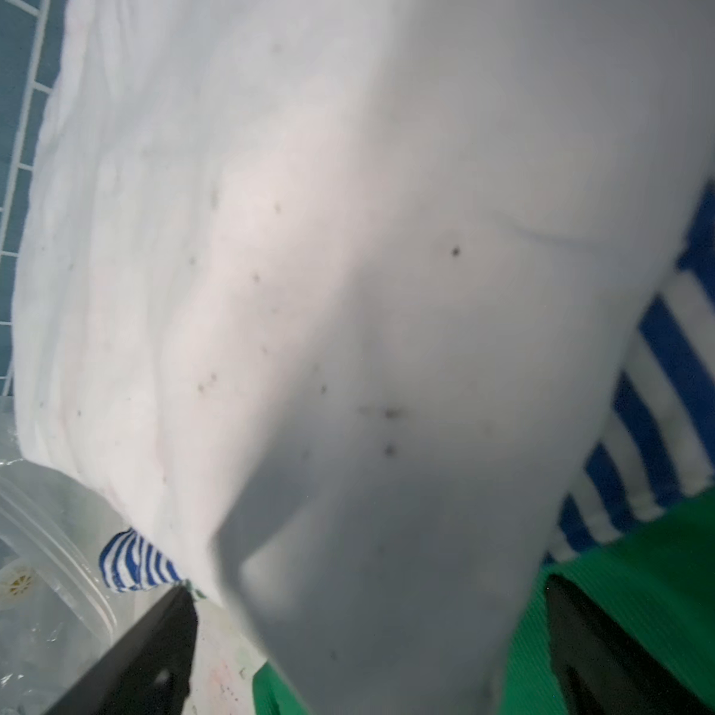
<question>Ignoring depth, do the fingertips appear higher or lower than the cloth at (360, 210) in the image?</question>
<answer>lower</answer>
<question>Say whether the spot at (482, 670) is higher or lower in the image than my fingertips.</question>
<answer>lower</answer>
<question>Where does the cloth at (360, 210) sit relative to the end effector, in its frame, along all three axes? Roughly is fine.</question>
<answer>left: 0 cm; up: 8 cm; forward: 1 cm</answer>
